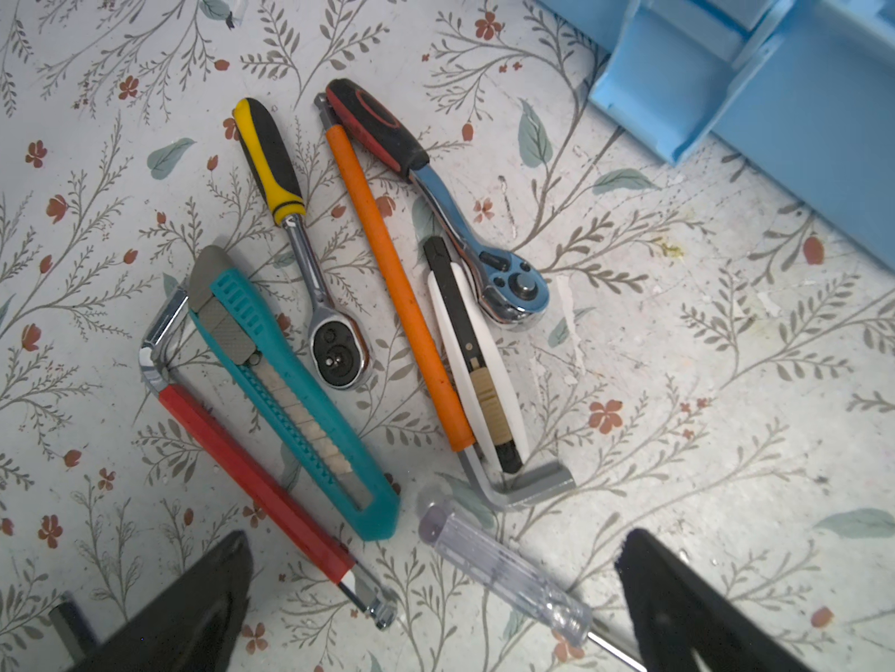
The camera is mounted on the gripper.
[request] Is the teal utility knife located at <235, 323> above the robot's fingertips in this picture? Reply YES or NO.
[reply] YES
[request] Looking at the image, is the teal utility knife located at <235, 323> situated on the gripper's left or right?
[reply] left
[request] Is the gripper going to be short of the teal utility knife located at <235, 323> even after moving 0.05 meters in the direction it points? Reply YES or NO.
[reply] YES
